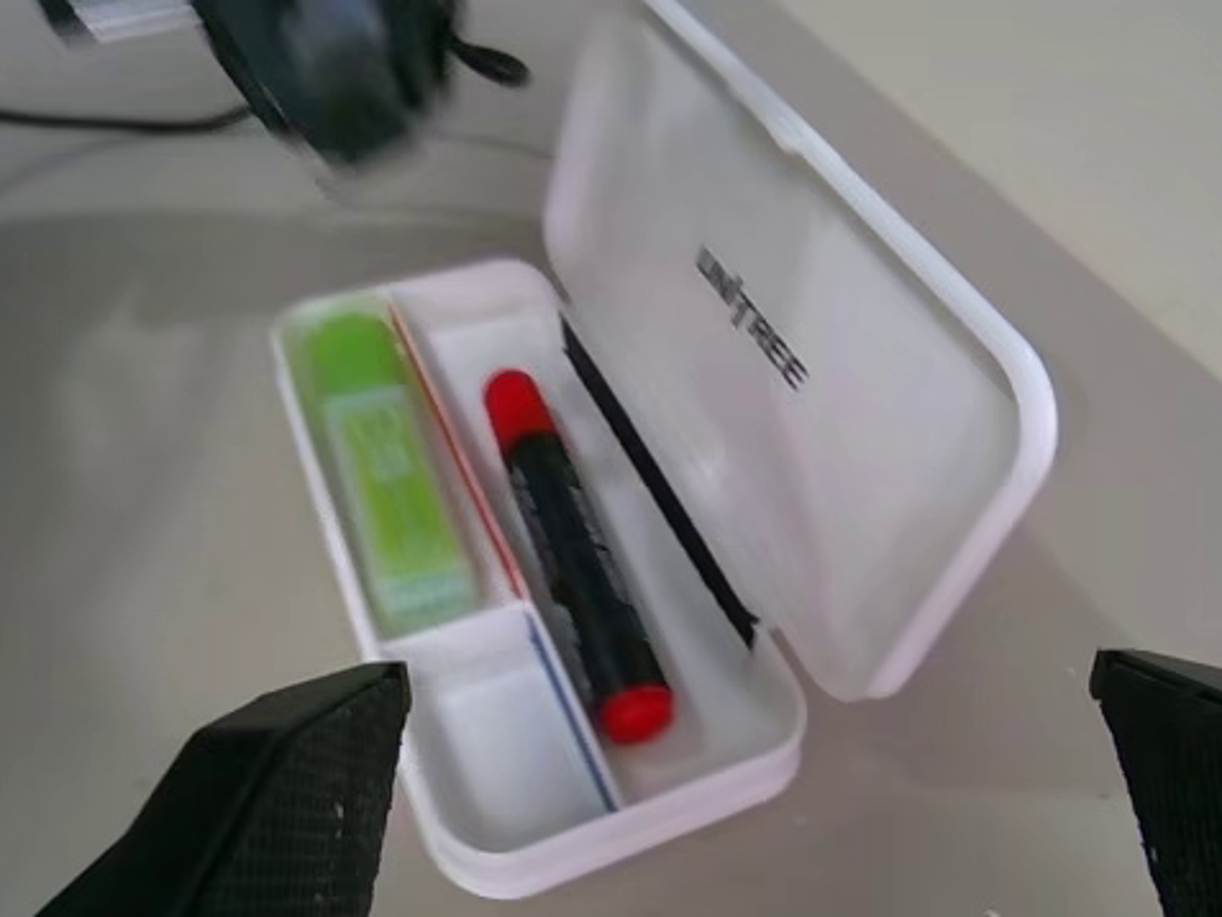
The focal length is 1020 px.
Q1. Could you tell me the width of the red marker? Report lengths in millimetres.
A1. 15

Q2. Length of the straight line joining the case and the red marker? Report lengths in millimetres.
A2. 62

